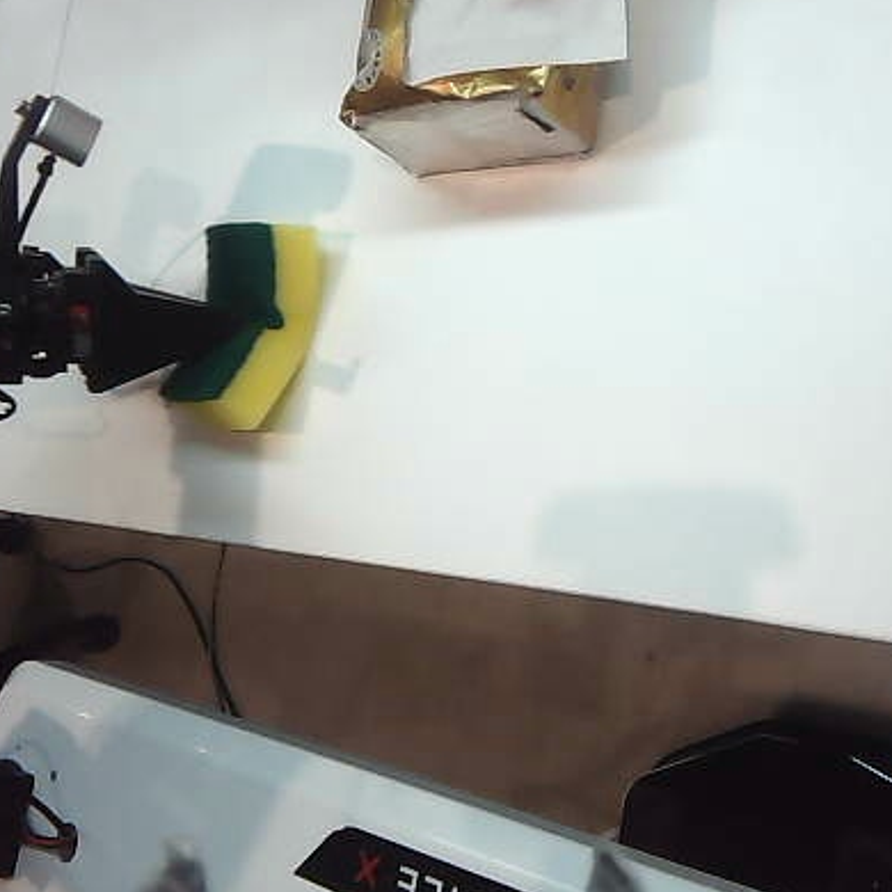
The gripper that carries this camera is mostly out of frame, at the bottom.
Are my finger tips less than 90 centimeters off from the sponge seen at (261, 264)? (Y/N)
Y
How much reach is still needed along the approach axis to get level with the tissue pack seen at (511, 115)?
Approximately 34.8 centimeters.
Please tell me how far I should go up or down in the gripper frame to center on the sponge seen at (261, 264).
10.4 centimeters down.
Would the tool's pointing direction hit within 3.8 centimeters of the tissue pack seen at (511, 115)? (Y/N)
Y
